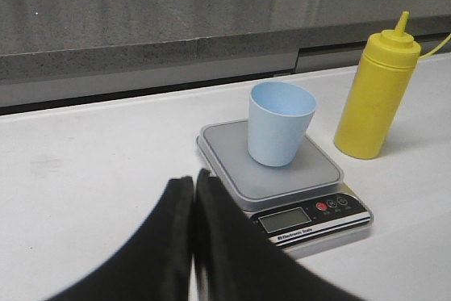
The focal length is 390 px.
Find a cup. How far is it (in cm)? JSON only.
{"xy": [279, 124], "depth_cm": 42.7}
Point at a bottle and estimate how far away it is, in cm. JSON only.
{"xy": [376, 94], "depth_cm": 49.6}
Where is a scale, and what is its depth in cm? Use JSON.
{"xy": [290, 187], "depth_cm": 44.9}
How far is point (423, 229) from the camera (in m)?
0.46
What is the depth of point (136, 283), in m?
0.07
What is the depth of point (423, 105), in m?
0.69
